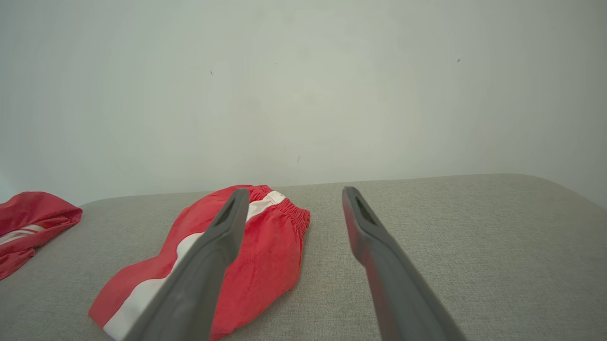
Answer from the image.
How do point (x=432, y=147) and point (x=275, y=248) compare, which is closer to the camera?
Point (x=275, y=248).
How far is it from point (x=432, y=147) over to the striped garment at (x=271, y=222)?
~0.508 metres.
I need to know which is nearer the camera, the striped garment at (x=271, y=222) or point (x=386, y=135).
The striped garment at (x=271, y=222).
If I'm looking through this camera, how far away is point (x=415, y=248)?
~0.271 metres.
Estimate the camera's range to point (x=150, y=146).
~0.674 metres.
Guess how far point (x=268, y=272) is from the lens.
~0.207 metres.
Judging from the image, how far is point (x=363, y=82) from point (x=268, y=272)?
~0.490 metres.
